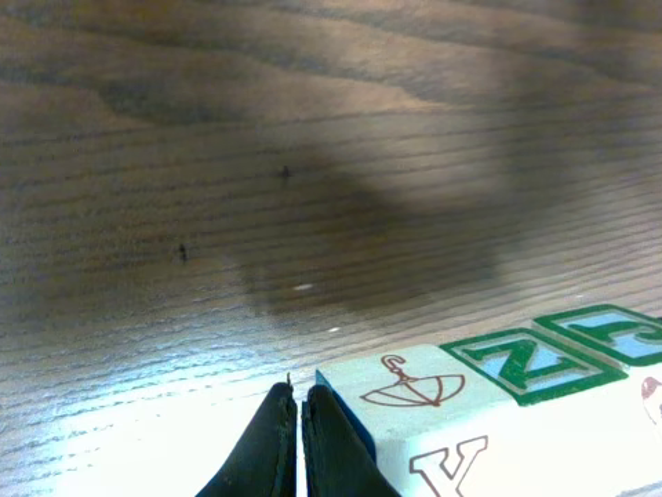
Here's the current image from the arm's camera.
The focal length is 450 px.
the red umbrella block at (410, 387) camera depth (cm)	9.0
the surface at (399, 446) or the surface at (459, 94) farther away	surface at (459, 94)
sensor-to-surface at (618, 312) distance (cm)	12.4
sensor-to-surface at (526, 193) distance (cm)	17.1
